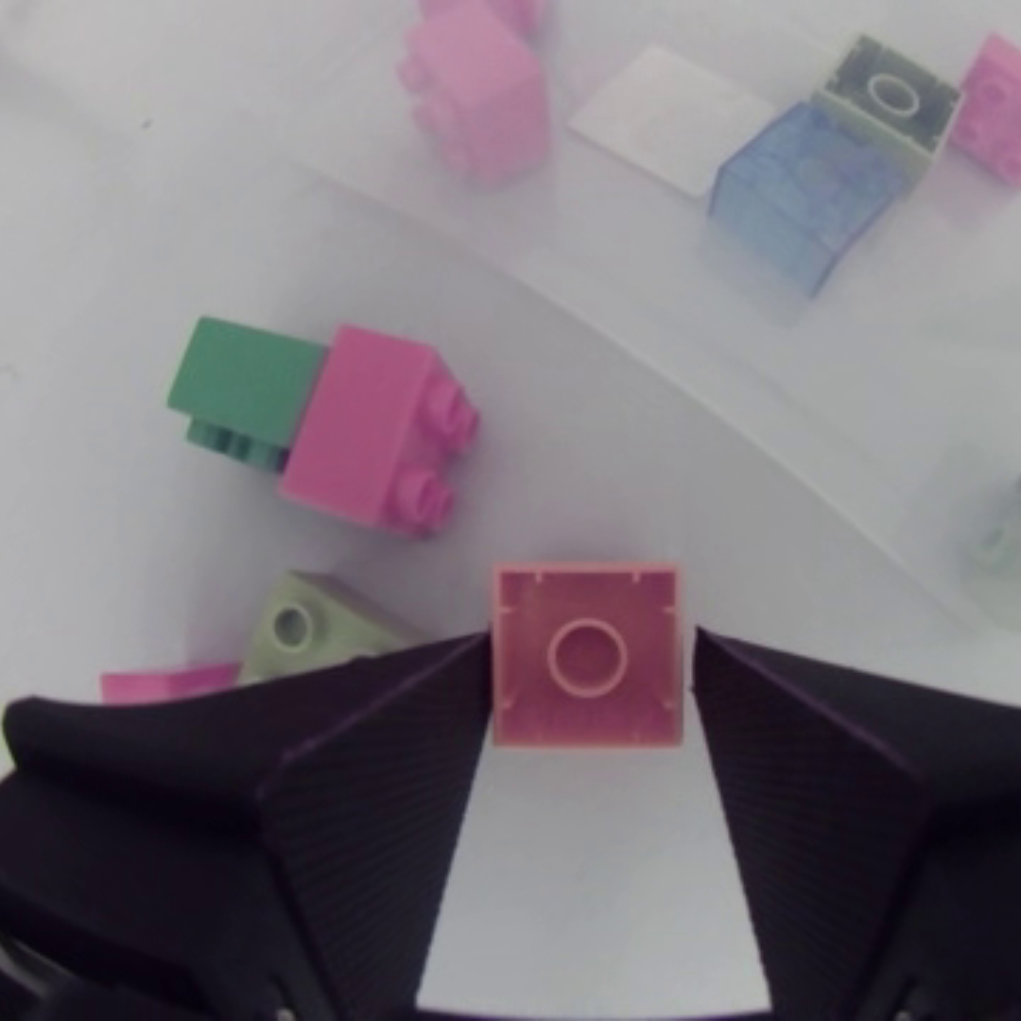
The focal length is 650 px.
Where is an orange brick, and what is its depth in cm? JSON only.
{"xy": [588, 650], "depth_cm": 11.9}
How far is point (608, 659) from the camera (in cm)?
11.9
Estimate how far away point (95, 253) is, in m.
0.142
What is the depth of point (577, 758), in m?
0.121
